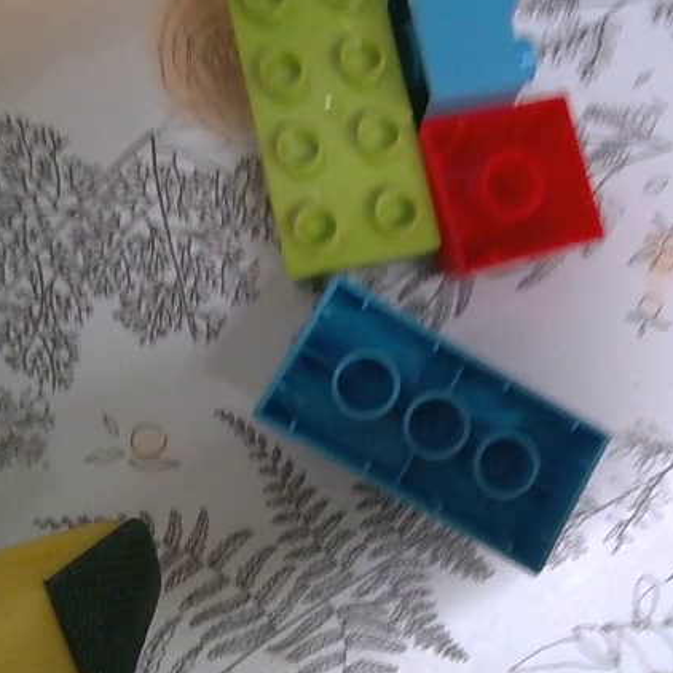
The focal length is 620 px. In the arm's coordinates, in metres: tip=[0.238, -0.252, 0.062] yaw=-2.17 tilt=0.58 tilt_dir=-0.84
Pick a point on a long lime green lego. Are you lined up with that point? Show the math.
Long lime green lego: at (327, 96)
Spot straight below the gripper: (422, 514)
Gap right in the image ≈ -0.018 m
Gap up in the image ≈ 0.082 m
Image right, in the arm's axes = (cos(yaw), sin(yaw)) = (cos(-2.17), sin(-2.17)) = (-0.564, -0.826)
Image up, in the arm's axes = (-sin(yaw), cos(yaw)) = (0.826, -0.564)
Move = gap right · image right + gap up · image up = -0.018 · (-0.564, -0.826) + 0.082 · (0.826, -0.564) = (0.078, -0.031) m
New position = tip + move = (0.238, -0.252) + (0.078, -0.031) = (0.316, -0.283) m
Distance to move = √(0.078² + (-0.031)²) = 0.084 m
Lined up (within 0.02 m)? 0.084 ≥ 0.02, so no
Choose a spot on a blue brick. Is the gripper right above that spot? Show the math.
Blue brick: at (370, 389)
Spot straight below the gripper: (422, 514)
Gap right in the image ≈ -0.009 m
Gap up in the image ≈ 0.024 m
Image right, in the arm's axes = (cos(yaw), sin(yaw)) = (cos(-2.17), sin(-2.17)) = (-0.564, -0.826)
Image up, in the arm's axes = (-sin(yaw), cos(yaw)) = (0.826, -0.564)
Move = gap right · image right + gap up · image up = -0.009 · (-0.564, -0.826) + 0.024 · (0.826, -0.564) = (0.025, -0.006) m
New position = tip + move = (0.238, -0.252) + (0.025, -0.006) = (0.263, -0.258) m
Distance to move = √(0.025² + (-0.006)²) = 0.026 m
Lined up (within 0.02 m)? 0.026 ≥ 0.02, so no
